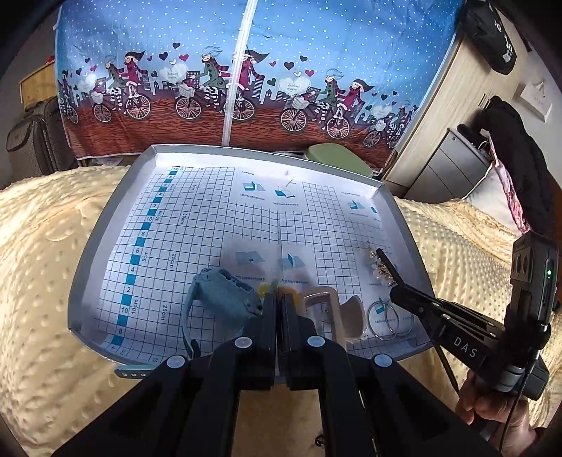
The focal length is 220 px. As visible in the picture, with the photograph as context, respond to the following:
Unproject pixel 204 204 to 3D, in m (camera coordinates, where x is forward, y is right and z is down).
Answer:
(0.228, -0.081, -0.045)

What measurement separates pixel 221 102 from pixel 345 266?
25.48 inches

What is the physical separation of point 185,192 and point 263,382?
224 millimetres

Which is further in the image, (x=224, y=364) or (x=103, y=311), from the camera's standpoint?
(x=103, y=311)

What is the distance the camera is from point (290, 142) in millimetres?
750

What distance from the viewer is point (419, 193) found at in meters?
1.030

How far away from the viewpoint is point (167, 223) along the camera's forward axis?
202 millimetres

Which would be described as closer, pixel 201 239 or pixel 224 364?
pixel 224 364

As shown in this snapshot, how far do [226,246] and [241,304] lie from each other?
0.258 ft

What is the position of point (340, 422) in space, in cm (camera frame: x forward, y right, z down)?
(4.2, 1.7, 4.8)

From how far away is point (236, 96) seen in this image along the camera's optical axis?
556mm

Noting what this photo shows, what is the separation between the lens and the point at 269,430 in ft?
0.405

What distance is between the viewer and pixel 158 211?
8.14 inches

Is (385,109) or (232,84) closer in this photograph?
(232,84)

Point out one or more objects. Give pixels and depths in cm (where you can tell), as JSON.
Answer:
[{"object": "suitcase", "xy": [35, 137]}, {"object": "cabinet", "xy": [450, 165], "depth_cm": 79.3}, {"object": "grey tray", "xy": [105, 225], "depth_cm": 16.2}, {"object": "blue watch", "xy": [221, 295], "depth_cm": 14.3}, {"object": "printed blue fabric wardrobe", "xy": [246, 70], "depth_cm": 48.1}]

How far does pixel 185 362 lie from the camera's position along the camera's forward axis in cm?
6.7

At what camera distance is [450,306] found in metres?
0.150

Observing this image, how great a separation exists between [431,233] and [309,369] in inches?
14.30
